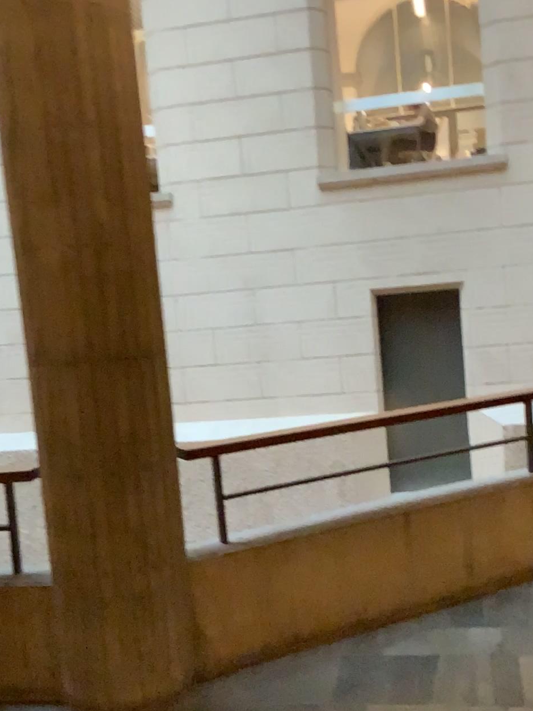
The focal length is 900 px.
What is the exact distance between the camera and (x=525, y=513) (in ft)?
15.2

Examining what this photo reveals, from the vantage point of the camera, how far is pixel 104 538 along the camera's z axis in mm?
3409

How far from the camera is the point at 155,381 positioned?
3522mm

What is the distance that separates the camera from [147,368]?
11.5ft

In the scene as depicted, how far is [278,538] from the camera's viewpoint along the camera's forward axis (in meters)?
3.92

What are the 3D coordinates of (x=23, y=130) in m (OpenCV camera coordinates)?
(-0.89, -0.82, 3.34)

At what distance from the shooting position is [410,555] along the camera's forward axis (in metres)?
4.29

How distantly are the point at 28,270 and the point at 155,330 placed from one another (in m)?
0.53

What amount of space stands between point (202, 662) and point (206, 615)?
0.63ft

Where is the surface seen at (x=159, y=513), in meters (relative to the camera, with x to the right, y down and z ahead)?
(-0.42, 0.62, 3.53)

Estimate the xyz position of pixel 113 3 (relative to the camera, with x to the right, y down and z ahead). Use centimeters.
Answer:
(-56, -129, 336)

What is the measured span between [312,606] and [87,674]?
106 cm

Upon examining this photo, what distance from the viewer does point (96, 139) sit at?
10.9 feet

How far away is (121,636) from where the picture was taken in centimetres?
344

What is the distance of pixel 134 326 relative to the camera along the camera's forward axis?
3467 mm
